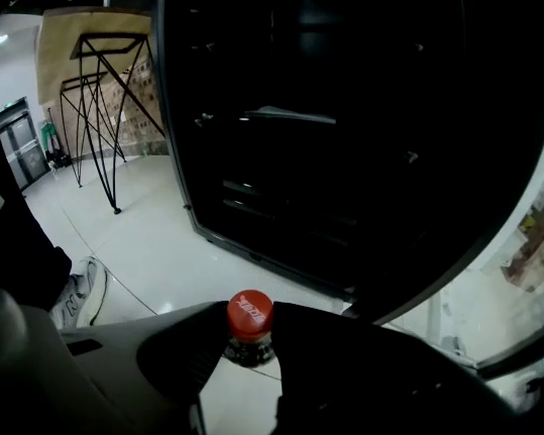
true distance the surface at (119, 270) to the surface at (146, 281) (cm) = 9.8
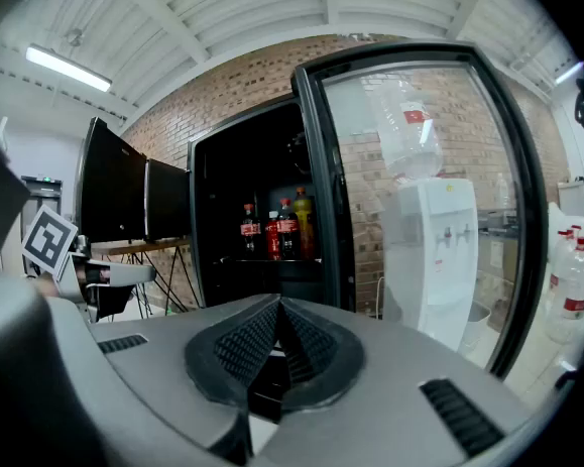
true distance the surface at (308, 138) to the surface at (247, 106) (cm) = 118.1
